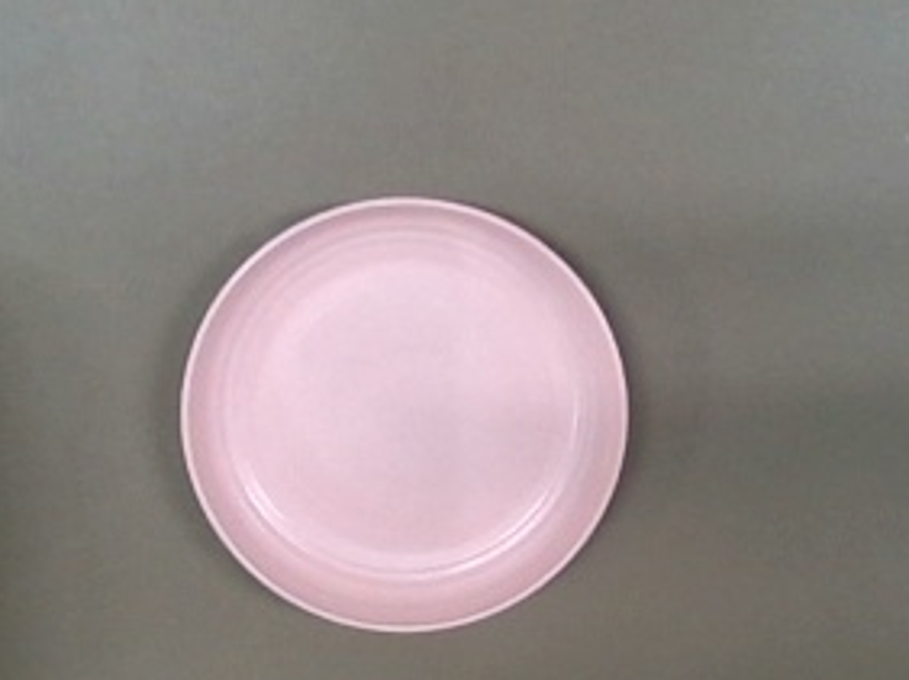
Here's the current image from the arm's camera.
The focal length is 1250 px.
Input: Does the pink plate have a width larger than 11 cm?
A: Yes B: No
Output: A
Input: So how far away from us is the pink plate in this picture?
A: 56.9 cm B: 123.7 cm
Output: A
